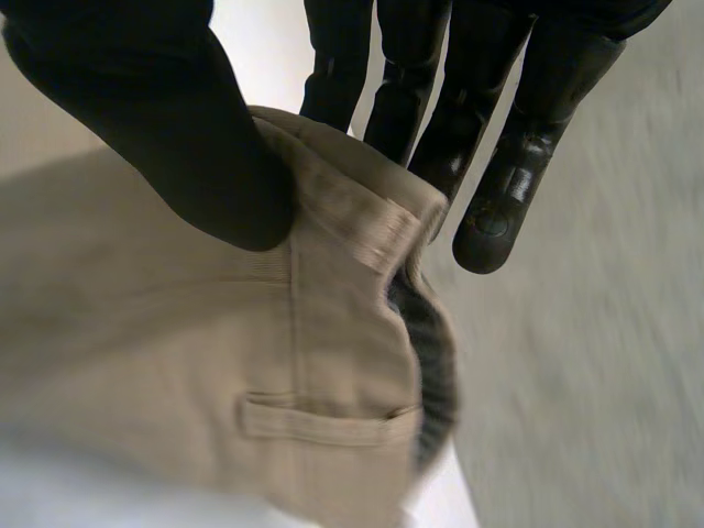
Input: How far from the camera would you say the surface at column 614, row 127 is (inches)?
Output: Its depth is about 22.1 inches.
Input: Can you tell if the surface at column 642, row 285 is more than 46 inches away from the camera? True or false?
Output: false
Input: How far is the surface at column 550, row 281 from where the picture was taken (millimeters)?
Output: Its depth is about 593 millimeters.
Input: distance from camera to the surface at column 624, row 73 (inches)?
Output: It's 21.9 inches away.
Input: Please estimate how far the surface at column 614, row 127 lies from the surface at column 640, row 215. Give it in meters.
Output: I get 0.120 meters.
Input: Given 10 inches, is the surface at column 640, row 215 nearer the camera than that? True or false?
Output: false
